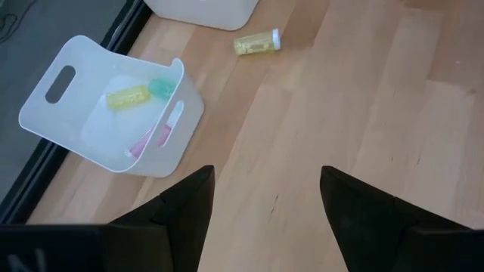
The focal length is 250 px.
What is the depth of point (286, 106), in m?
0.312
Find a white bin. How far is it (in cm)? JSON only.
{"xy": [98, 132], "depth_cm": 35.8}
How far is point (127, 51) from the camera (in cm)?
40.7
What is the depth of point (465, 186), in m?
0.240
